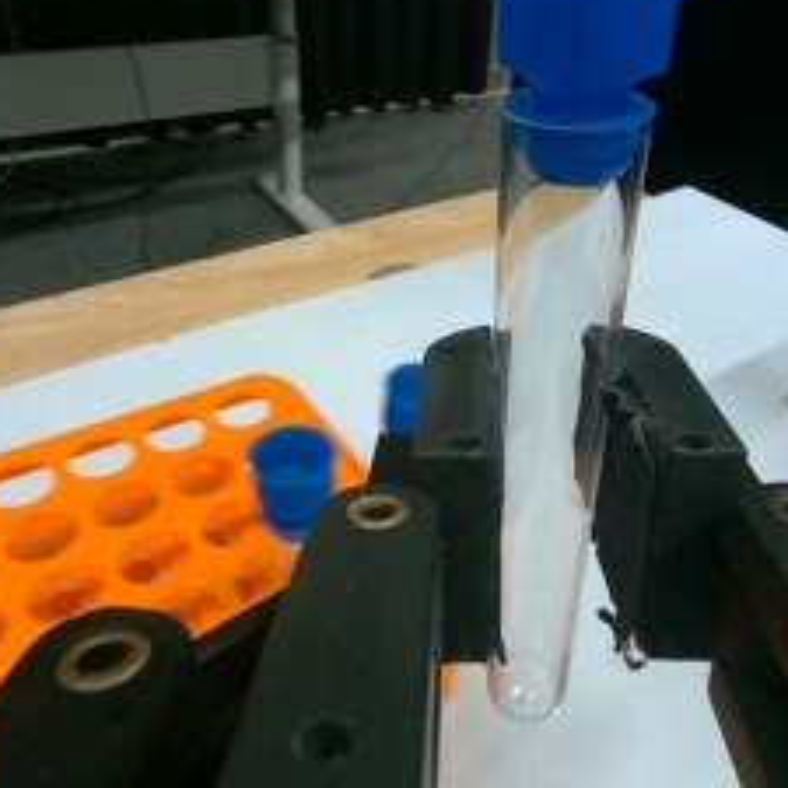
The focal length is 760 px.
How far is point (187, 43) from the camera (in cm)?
155.6
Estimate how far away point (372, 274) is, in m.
0.467
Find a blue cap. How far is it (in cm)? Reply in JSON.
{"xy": [295, 446], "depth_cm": 14.5}
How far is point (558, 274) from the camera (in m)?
0.068
